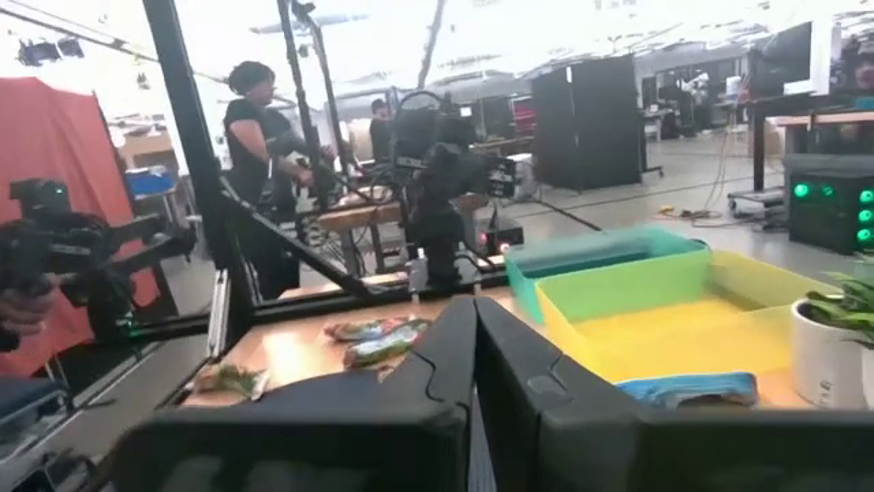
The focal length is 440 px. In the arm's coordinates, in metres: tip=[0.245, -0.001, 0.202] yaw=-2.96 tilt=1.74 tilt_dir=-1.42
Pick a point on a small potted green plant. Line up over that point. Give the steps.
Small potted green plant: pixel (833, 316)
Where the gripper would land: below the picture
Gap right in the picture ≈ 0.279 m
Gap up in the picture ≈ 0.218 m
Picture right, in the arm's axes = (cos(yaw), sin(yaw)) = (cos(-2.96), sin(-2.96)) = (-0.984, -0.181)
Picture up, in the arm's axes = (-sin(yaw), cos(yaw)) = (0.181, -0.984)
Move = gap right × picture right + gap up × picture up = 0.279 × (-0.984, -0.181) + 0.218 × (0.181, -0.984) = (-0.235, -0.265) m
New position = tip + move = (0.245, -0.001) + (-0.235, -0.265) = (0.010, -0.266) m
Length of the move = √((-0.235)² + (-0.265)²) = 0.354 m
Lined up before the move (within 0.02 m)? 0.354 ≥ 0.02, so no
